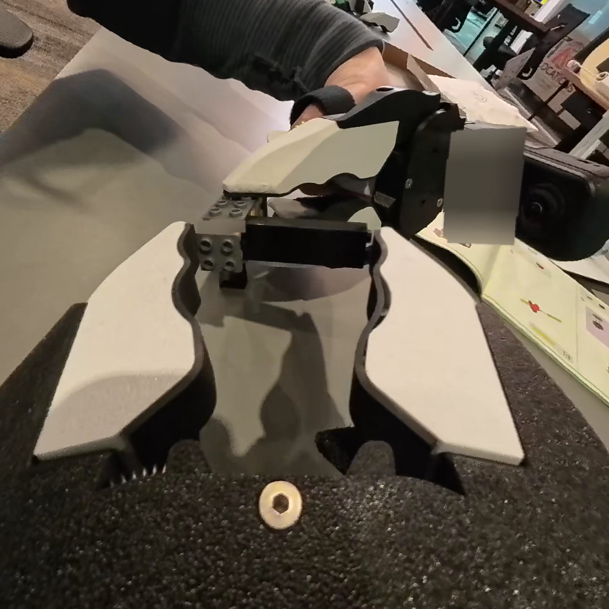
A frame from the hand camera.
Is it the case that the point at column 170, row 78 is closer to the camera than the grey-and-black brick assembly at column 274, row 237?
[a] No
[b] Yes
[a] No
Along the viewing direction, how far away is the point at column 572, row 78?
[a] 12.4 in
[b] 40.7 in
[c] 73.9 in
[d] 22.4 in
[c] 73.9 in
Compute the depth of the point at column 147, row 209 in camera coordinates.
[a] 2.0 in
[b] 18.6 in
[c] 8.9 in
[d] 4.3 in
[c] 8.9 in
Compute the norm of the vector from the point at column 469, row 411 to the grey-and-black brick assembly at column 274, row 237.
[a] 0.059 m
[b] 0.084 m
[b] 0.084 m
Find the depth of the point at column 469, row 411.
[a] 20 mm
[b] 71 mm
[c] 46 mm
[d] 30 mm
[b] 71 mm
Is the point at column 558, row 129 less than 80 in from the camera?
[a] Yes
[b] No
[b] No
